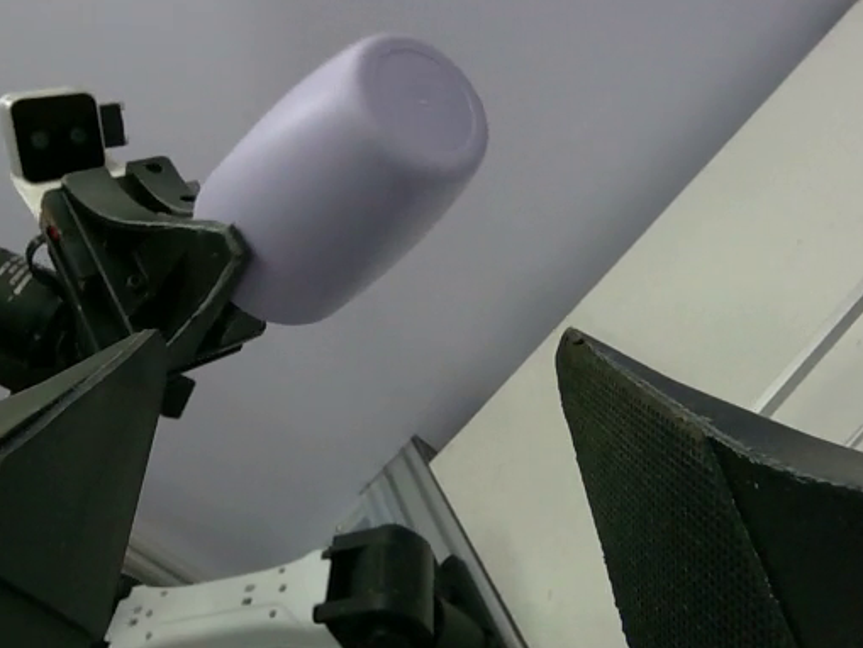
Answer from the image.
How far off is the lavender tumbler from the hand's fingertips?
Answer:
6.5 centimeters
